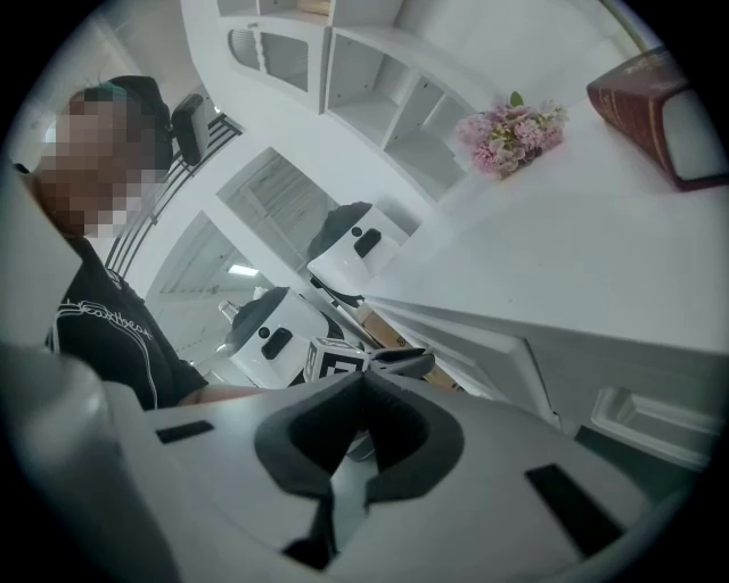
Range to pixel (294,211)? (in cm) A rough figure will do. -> roughly 329 centimeters
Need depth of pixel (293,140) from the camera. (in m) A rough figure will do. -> roughly 1.09 meters
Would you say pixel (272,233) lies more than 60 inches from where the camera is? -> yes
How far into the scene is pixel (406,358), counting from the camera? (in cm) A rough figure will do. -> roughly 29 centimeters
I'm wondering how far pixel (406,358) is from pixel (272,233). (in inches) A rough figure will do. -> roughly 148 inches
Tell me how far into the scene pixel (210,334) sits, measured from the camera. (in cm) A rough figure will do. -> roughly 366 centimeters
